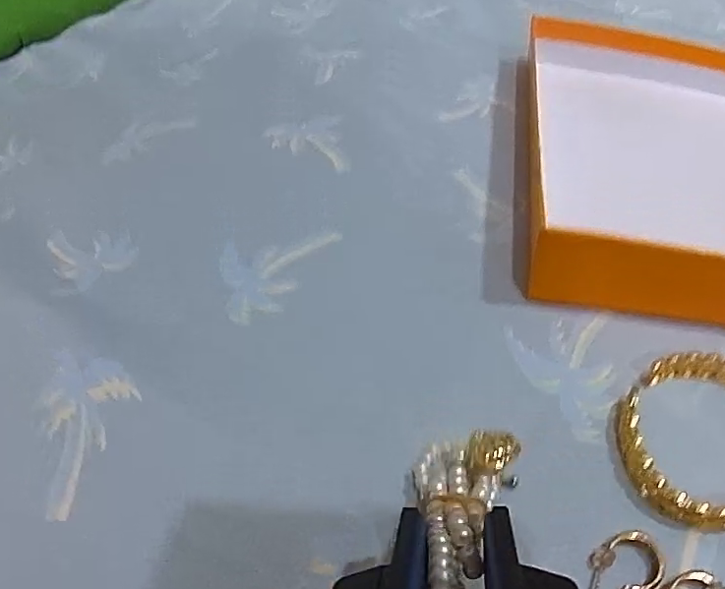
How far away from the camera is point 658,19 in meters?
0.394

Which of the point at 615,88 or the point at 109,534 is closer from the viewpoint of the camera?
the point at 109,534

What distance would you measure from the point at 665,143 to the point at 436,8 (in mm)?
201

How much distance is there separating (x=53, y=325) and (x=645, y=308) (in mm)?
207

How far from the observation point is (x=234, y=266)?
215 mm

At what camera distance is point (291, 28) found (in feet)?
1.245

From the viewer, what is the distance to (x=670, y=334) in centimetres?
18.2

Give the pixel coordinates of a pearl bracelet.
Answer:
(450, 482)

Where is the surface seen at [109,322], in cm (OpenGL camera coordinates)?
(-8.9, -0.8, -19.9)

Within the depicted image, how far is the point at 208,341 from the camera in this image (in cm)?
19.0

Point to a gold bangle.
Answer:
(710, 452)

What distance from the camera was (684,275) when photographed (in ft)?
0.558

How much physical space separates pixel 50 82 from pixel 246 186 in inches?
9.14

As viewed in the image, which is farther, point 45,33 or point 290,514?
point 45,33

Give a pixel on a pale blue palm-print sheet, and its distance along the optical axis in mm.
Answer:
(159, 320), 199 mm

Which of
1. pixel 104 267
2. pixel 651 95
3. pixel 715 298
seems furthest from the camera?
pixel 651 95

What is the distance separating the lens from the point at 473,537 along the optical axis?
119 mm

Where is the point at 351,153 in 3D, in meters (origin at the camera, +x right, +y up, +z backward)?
(-0.006, 0.063, -0.264)

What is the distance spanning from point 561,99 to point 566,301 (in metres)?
0.155

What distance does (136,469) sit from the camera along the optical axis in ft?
0.520
